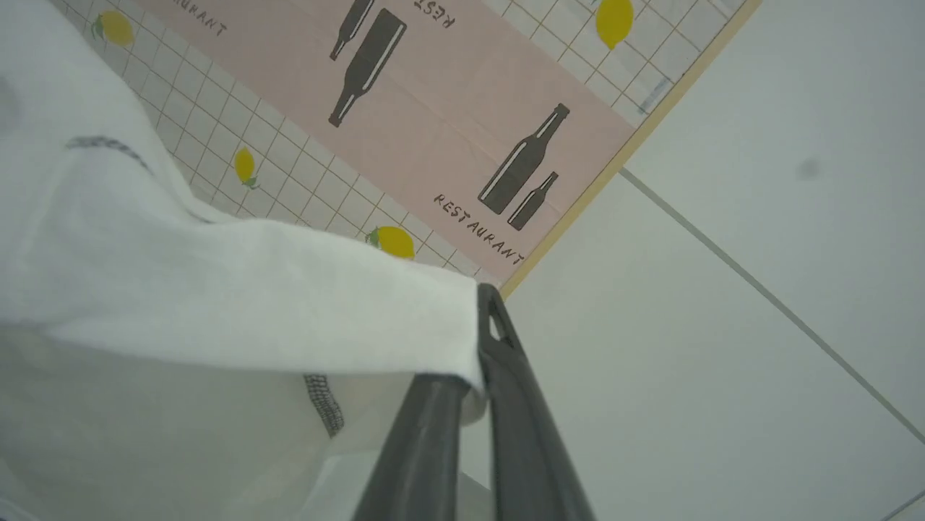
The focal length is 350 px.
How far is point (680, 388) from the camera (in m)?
0.799
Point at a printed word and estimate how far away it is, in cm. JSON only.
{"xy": [454, 210], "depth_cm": 56.8}
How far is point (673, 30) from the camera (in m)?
0.465
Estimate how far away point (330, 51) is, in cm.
52.2
